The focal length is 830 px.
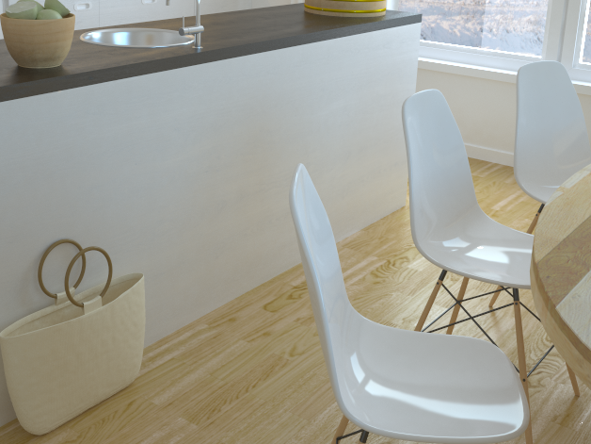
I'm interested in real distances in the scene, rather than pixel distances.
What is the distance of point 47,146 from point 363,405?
3.62ft

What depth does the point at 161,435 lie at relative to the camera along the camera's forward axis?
235 centimetres

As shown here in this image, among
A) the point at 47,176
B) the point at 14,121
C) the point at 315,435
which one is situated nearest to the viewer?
the point at 14,121

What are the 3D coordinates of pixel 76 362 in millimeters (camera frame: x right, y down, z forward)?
(-599, 381, 2313)

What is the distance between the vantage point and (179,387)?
257 centimetres

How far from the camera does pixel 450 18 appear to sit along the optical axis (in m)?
4.95

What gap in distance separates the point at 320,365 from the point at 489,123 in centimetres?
262

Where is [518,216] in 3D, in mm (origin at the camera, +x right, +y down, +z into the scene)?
(1079, -32, 4115)

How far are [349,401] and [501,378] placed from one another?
1.18 ft

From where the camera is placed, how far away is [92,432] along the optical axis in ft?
7.70

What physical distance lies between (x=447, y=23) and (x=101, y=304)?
3320 mm

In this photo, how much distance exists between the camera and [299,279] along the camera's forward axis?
3.32 m

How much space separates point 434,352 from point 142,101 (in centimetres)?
114

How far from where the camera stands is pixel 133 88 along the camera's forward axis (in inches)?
95.2

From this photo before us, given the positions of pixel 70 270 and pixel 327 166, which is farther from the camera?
pixel 327 166

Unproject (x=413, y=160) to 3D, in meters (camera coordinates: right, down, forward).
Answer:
(0.33, -0.17, 2.37)

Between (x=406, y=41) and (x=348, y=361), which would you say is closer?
(x=348, y=361)

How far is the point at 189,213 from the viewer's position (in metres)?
2.79

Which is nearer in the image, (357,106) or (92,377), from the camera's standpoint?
(92,377)

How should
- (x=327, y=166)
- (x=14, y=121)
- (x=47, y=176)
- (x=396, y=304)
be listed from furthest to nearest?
1. (x=327, y=166)
2. (x=396, y=304)
3. (x=47, y=176)
4. (x=14, y=121)

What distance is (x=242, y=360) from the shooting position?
274 centimetres

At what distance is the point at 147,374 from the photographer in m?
2.63

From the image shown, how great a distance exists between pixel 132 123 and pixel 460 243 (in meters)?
1.05
